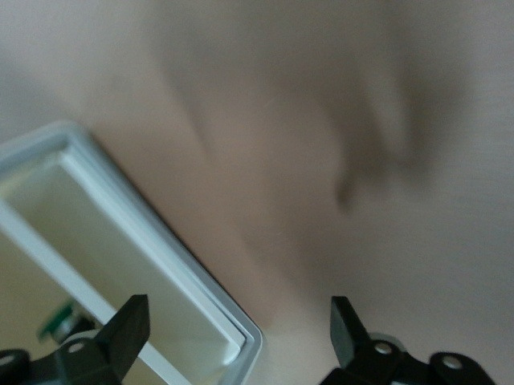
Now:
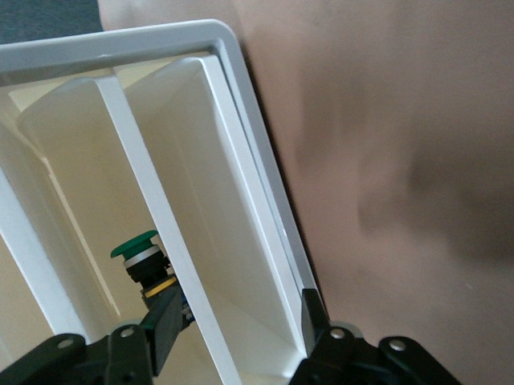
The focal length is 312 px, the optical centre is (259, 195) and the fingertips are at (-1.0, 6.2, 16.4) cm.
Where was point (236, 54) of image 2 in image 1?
[88, 140]
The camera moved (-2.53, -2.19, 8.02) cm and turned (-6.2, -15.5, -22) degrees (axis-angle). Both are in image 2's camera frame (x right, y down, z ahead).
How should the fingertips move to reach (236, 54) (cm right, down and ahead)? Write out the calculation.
Same point in image 1: (88, 140)
Lens distortion: small, but there's too little parallax to triangulate reliably
Depth by eye ≈ 21.1 cm
Right of the camera ≈ -1.6 cm
Down from the camera ≈ -9.7 cm
Offset = (right, down, depth) − fingertips = (-1.6, -9.7, 21.1) − (-1.0, 6.2, 16.4) = (-0.6, -15.9, 4.7) cm
Between the fingers? no
